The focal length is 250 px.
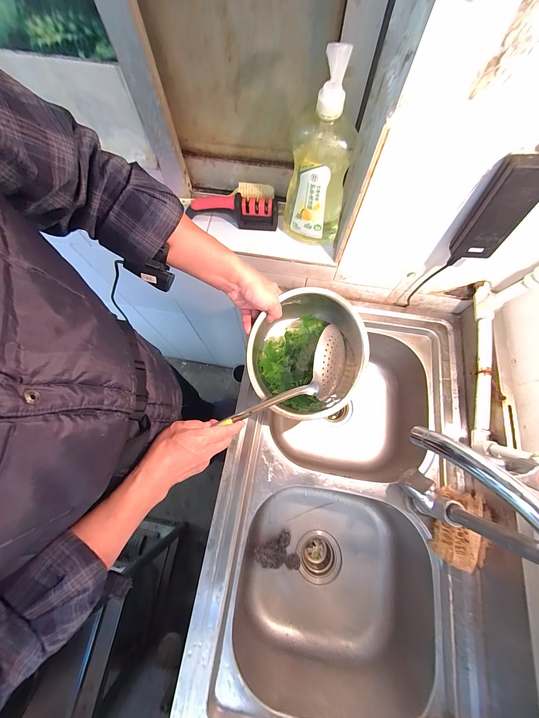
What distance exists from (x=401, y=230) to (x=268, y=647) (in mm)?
842

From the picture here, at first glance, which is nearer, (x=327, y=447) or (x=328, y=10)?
(x=328, y=10)

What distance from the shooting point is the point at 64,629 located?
0.26 meters

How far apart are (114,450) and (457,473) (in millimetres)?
593

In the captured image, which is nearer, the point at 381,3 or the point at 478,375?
the point at 381,3

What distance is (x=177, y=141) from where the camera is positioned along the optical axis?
19.21 inches

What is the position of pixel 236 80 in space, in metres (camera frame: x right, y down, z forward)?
(-0.054, -0.452, 0.405)

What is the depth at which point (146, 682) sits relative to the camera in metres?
0.80

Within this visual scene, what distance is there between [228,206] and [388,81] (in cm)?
31.4

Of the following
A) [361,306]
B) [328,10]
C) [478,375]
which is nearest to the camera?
[328,10]

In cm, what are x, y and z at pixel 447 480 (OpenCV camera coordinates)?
(35.2, 24.0, 49.4)

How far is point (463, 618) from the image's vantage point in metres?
0.42

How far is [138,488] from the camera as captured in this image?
32.6cm

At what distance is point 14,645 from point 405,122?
69.1 centimetres

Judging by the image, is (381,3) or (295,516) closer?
(381,3)

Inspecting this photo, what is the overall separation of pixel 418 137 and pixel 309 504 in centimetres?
73.0

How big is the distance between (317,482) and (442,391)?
33.8 cm

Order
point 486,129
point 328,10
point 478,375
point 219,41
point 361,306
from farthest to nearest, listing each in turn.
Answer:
1. point 361,306
2. point 478,375
3. point 219,41
4. point 328,10
5. point 486,129

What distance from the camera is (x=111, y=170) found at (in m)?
0.29

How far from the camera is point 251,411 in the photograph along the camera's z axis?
1.477 ft

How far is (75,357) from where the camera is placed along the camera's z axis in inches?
8.09

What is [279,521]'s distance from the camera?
2.037 feet

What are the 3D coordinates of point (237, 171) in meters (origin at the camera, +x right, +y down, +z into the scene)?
(-0.069, -0.403, 0.535)
